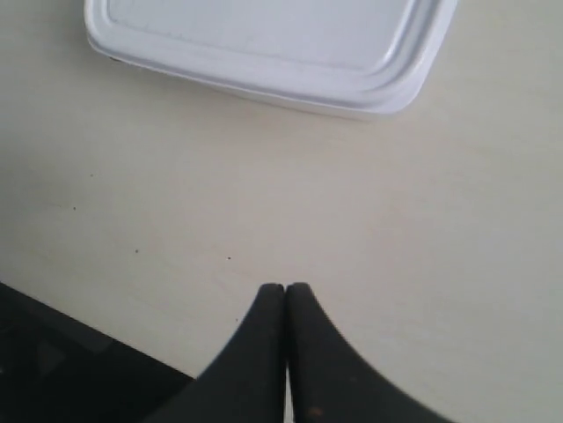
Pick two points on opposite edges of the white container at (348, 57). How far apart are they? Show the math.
True size ≈ 15.9 cm
Edge pixels: (117, 58), (434, 58)
Apparent size = 434 − 117 = 317 px
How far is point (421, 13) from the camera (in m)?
0.183
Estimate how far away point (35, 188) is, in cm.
33.6
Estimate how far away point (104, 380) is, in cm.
30.4
